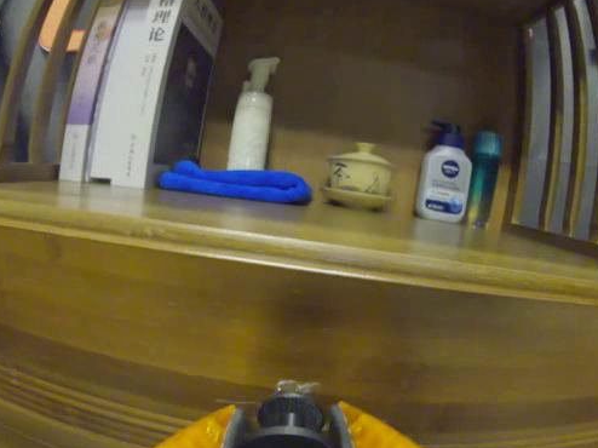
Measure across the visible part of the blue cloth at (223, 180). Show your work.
Real size ≈ 13.9 cm
Opposite edges: (162, 174), (310, 190)
Size in the image = √((310 - 162)² + (190 - 174)²) = 149 px
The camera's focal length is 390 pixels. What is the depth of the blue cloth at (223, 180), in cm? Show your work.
Depth = focal length × real size / size in the image = 390 × 13.9 / 149 = 36.4 cm
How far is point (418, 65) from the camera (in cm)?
44.2
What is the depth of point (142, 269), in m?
0.14
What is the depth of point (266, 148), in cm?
48.0
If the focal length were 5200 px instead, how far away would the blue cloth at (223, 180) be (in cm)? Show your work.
Depth = focal length × real size / size in the image = 5200 × 13.9 / 149 = 485.1 cm
